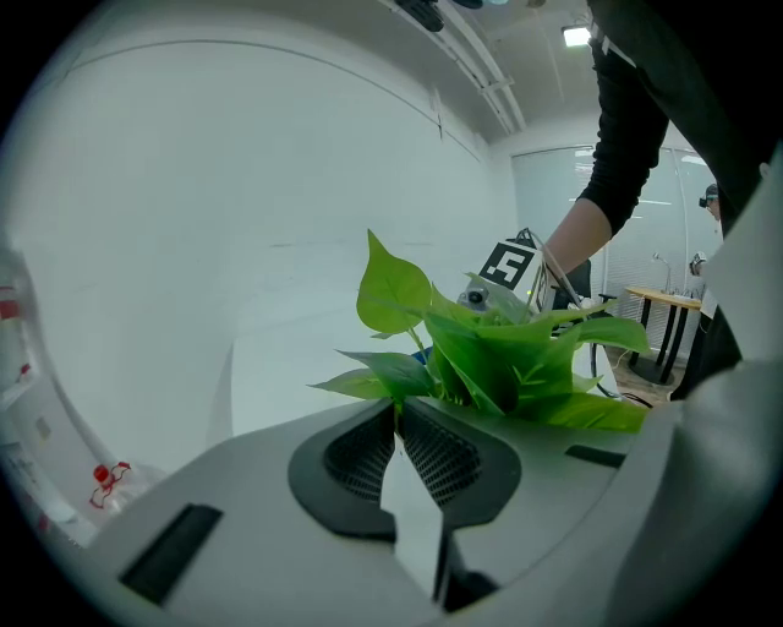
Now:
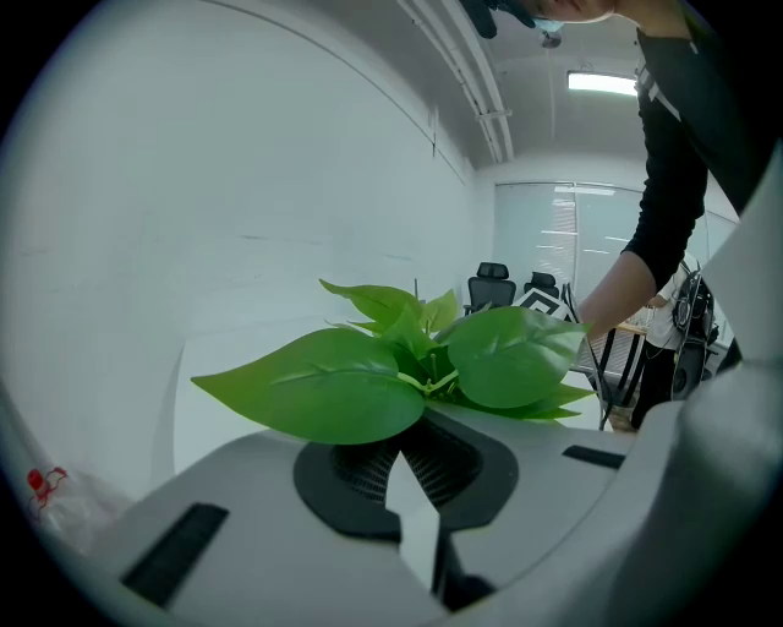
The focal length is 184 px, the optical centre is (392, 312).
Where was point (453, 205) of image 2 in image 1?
[469, 183]
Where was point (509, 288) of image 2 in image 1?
hidden
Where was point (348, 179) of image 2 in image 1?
[359, 178]
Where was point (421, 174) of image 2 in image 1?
[431, 159]
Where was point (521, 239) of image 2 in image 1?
[546, 210]
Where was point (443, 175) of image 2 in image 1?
[454, 156]
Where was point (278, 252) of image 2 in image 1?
[306, 255]
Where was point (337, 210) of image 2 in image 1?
[353, 208]
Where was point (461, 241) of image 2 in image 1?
[483, 220]
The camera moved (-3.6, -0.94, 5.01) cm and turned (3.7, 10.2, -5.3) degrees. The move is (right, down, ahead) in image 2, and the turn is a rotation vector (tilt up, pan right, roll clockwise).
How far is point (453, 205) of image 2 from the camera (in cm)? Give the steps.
Same point in image 1: (469, 183)
Lens distortion: too large to triangulate
Depth by eye ≈ 153.5 cm
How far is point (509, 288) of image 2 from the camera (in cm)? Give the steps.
Same point in image 1: hidden, so can't triangulate
Depth by eye ≈ 168.6 cm
